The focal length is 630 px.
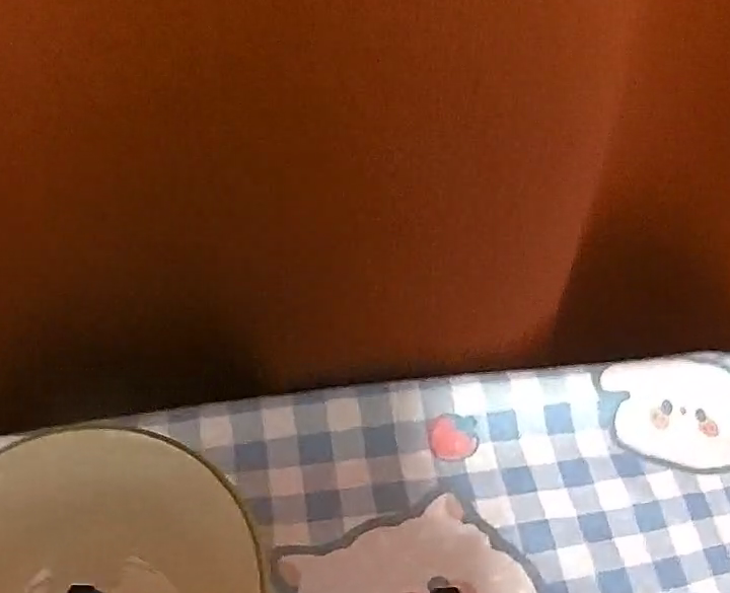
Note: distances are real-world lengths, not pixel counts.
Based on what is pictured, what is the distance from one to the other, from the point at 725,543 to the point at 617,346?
116mm

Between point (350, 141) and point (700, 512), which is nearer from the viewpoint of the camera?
point (350, 141)

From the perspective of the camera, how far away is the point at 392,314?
0.275 metres

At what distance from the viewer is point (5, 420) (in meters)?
0.269

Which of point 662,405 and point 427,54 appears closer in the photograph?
point 427,54

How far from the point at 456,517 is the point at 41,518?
16.5 centimetres

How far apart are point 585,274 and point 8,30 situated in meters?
0.247

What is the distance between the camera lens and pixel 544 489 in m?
0.259

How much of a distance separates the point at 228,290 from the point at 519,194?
12.2cm

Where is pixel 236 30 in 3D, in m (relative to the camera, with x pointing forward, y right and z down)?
(0.175, -0.035, -0.082)

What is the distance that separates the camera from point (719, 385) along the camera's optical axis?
0.304 m

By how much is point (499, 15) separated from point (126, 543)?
0.215m

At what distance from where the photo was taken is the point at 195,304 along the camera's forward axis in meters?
0.249

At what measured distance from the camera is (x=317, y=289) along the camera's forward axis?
257mm

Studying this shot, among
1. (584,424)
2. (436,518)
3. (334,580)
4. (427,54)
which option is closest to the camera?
(427,54)

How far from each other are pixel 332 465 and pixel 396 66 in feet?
0.546

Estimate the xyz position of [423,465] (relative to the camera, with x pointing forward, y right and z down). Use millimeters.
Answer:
(267, 26, 73)

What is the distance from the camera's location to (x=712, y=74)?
0.208 meters

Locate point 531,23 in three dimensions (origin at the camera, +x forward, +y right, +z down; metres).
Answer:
(0.189, 0.057, -0.092)

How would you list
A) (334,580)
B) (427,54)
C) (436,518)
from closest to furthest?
1. (427,54)
2. (334,580)
3. (436,518)

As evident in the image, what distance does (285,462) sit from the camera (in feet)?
0.866

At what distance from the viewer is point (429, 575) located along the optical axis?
0.227 meters

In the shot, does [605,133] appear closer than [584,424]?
Yes
